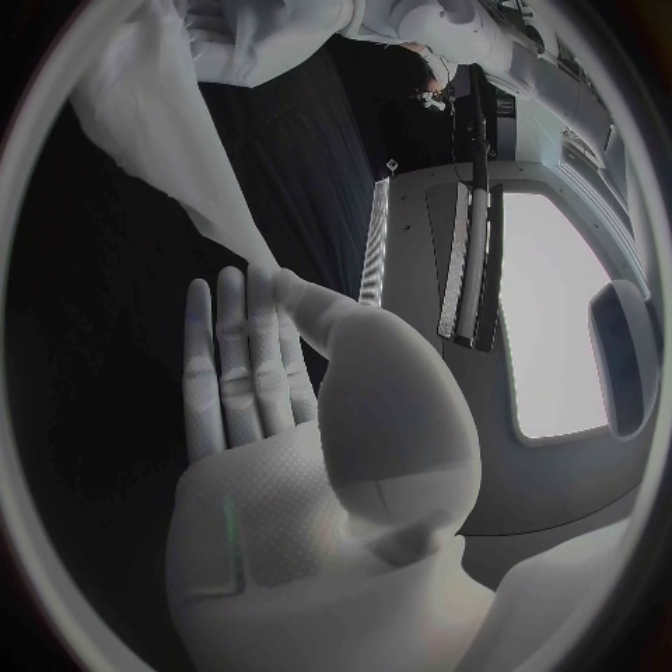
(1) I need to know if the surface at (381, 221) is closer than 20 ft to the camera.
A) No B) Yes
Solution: B)
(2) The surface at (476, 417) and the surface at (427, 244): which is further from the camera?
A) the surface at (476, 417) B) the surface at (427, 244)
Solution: B)
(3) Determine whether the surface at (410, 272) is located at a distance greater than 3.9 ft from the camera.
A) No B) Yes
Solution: B)
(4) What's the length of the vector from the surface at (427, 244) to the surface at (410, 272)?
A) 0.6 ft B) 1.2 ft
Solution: B)
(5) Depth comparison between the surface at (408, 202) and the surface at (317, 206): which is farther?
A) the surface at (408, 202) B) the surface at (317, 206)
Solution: A)
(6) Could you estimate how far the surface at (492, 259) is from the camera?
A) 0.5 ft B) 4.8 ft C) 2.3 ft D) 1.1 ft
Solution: D)
